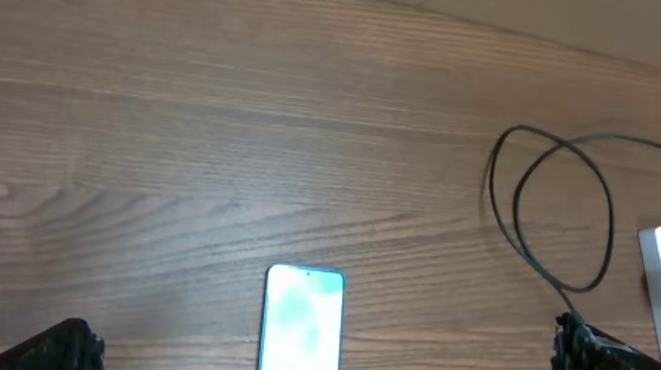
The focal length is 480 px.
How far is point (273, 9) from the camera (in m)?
0.52
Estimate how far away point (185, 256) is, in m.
0.42
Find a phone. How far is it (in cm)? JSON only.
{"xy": [301, 335], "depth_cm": 43.6}
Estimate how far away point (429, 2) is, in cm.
58.3
